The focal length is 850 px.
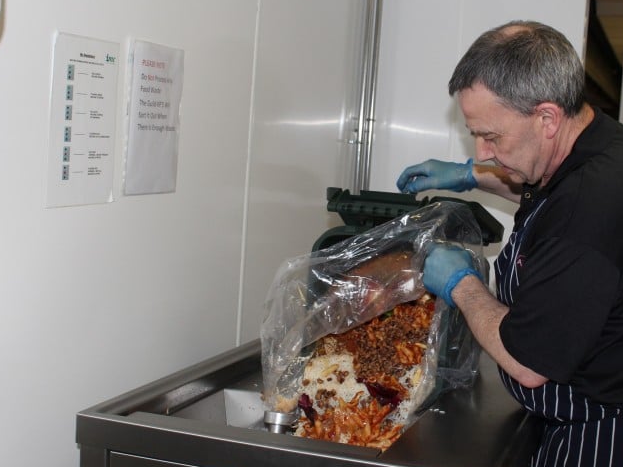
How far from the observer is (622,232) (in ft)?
4.33

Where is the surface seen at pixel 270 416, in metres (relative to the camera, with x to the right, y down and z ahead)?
(-0.07, 0.33, 1.53)

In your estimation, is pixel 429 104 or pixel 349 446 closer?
pixel 349 446

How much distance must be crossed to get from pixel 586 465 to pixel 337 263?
59 cm

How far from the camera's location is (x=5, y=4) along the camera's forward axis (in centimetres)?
115

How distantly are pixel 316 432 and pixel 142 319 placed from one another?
0.37 metres

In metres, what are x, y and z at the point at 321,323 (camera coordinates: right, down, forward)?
(0.02, 0.16, 1.55)

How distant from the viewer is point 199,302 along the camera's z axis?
171 centimetres

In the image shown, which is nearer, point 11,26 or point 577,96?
point 11,26

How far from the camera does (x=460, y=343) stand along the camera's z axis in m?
1.68

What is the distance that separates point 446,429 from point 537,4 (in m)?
1.42

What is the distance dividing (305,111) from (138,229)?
2.55 ft

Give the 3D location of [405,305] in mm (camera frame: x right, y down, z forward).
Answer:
(183, 140, 1645)

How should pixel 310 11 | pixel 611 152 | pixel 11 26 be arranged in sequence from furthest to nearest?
pixel 310 11
pixel 611 152
pixel 11 26

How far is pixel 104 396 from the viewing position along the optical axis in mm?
1446

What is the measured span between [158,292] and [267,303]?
197 millimetres

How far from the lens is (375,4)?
2441 millimetres

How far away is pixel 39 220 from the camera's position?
1.25 meters

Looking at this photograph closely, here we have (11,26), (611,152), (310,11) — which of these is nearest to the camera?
(11,26)

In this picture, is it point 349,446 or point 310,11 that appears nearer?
point 349,446

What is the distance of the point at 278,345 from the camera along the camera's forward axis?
1530 mm

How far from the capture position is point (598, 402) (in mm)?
1488

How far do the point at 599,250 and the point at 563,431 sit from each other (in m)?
0.45
